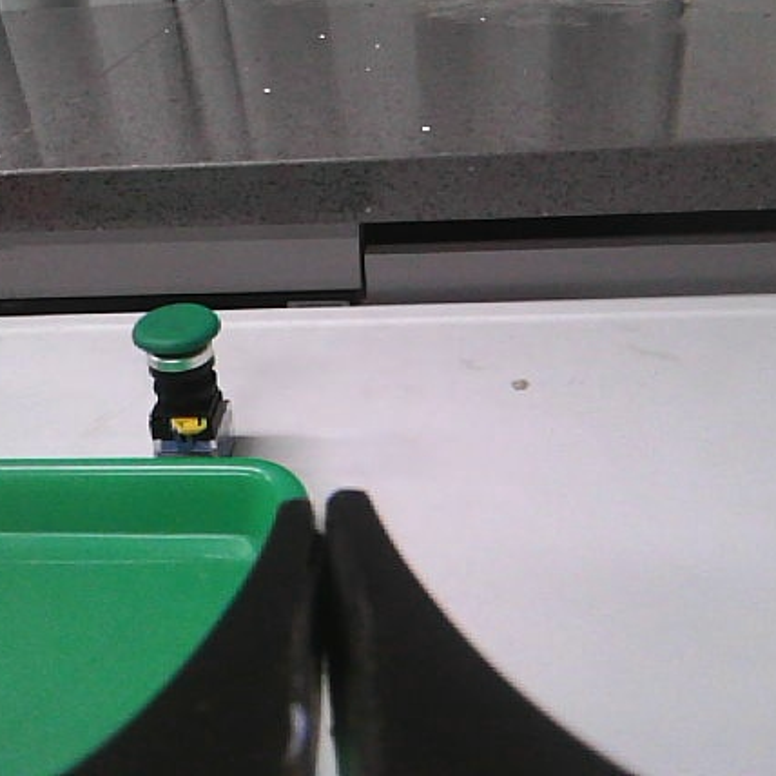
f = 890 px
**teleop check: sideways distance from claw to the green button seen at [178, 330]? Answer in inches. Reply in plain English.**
The lateral shift required before the jaws line up with the green button seen at [178, 330] is 2.5 in to the left.

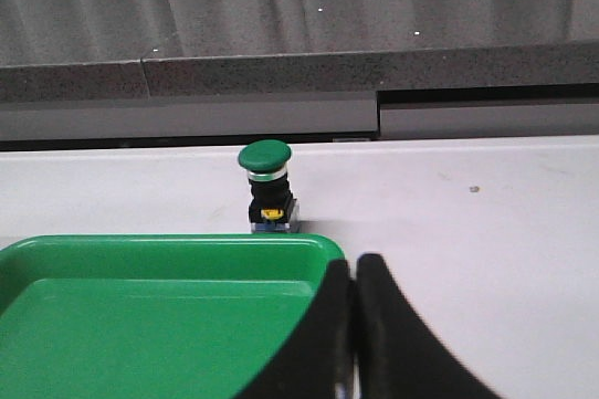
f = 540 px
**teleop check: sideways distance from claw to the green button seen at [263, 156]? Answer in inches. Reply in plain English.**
The lateral shift required before the jaws line up with the green button seen at [263, 156] is 2.6 in to the left.

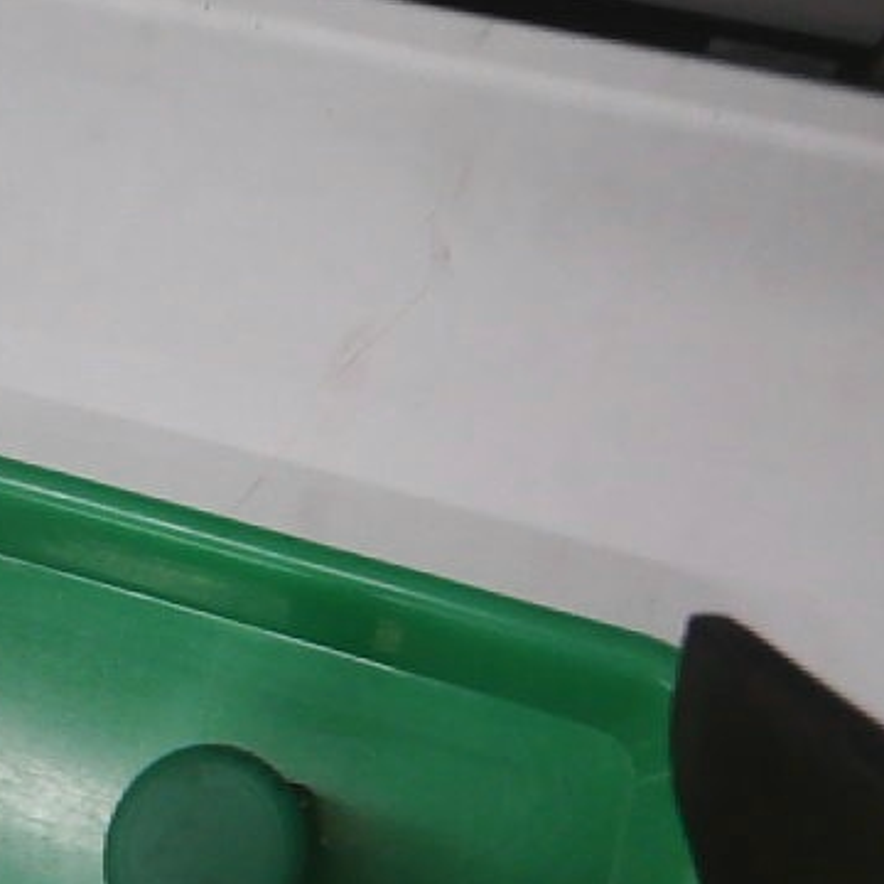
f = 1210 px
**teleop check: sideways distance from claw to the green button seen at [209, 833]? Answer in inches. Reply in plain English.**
The lateral shift required before the jaws line up with the green button seen at [209, 833] is 0.9 in to the left.

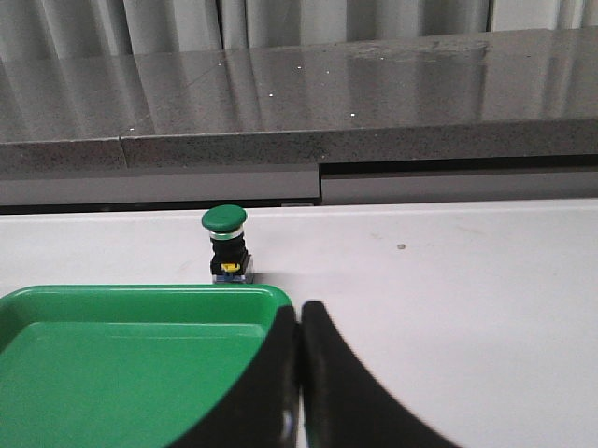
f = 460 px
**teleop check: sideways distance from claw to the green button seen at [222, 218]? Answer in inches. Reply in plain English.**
The lateral shift required before the jaws line up with the green button seen at [222, 218] is 2.6 in to the left.

